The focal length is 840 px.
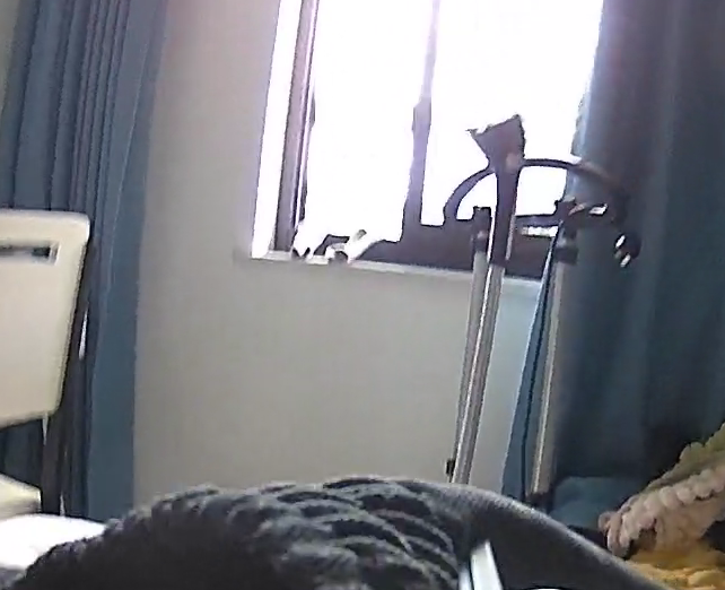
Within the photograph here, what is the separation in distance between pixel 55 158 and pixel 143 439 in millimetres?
712

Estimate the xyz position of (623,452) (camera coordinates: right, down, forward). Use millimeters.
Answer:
(490, 293, 1511)

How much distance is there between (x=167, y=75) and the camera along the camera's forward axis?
196.9 cm

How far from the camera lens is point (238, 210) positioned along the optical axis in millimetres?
1902

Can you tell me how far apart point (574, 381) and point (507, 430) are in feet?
0.522

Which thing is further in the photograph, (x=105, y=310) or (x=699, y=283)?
(x=105, y=310)

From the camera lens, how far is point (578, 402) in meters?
1.524

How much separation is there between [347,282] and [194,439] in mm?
529

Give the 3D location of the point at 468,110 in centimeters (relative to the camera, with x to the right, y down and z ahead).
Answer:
(22.7, -40.7, 181.3)

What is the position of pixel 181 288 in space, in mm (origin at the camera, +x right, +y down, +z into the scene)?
(-426, -18, 1956)

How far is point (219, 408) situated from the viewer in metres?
1.910

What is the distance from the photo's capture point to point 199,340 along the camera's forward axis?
1.935 m

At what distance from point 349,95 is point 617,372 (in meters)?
0.887

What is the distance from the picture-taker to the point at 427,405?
1.714 m

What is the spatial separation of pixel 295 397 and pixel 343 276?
28.5 centimetres

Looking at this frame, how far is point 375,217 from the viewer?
192.0 cm

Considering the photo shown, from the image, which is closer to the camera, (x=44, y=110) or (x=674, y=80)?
(x=674, y=80)

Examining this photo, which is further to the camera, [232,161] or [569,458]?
[232,161]

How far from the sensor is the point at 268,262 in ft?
6.137

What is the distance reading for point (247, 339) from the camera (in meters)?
1.887

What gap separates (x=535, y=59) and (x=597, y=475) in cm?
88.4
